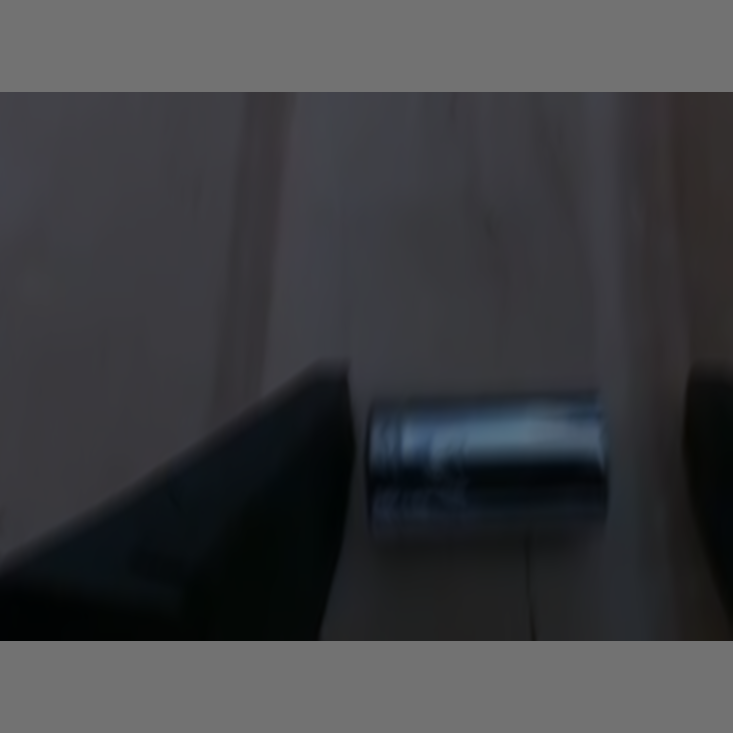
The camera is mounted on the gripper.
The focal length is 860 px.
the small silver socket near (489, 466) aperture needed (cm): 1.4
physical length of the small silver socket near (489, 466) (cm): 2.6
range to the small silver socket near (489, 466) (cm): 9.5
